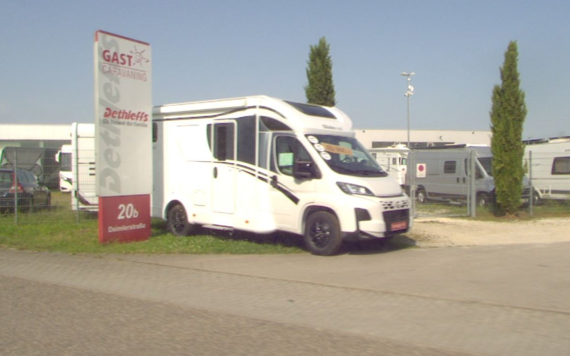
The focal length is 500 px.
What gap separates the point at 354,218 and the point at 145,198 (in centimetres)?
477

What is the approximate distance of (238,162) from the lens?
376 inches

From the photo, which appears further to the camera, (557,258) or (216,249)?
(216,249)

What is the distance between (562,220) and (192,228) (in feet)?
35.8

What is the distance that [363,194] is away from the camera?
8283mm

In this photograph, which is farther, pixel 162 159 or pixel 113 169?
pixel 162 159

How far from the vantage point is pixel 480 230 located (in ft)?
38.1

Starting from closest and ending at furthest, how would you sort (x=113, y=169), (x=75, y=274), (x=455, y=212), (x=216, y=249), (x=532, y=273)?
1. (x=532, y=273)
2. (x=75, y=274)
3. (x=216, y=249)
4. (x=113, y=169)
5. (x=455, y=212)

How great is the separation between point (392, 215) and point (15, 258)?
6525 millimetres

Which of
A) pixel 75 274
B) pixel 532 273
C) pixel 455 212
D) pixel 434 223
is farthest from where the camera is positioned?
pixel 455 212

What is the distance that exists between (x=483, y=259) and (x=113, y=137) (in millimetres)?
7131

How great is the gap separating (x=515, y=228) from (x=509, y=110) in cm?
441

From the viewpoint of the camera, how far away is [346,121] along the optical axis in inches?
394

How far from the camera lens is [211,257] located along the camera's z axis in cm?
820

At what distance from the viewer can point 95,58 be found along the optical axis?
9.64m

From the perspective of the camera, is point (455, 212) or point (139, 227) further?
point (455, 212)

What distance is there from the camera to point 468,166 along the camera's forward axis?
51.7ft

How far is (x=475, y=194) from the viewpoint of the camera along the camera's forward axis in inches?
622

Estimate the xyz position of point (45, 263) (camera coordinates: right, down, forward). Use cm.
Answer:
(-379, 132, 812)

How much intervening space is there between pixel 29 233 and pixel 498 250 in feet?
31.6

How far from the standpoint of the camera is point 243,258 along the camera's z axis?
808 cm

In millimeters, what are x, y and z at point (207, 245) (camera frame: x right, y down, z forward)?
(-1429, 1193, 9292)

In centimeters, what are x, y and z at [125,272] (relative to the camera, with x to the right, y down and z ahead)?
(-231, 132, 737)
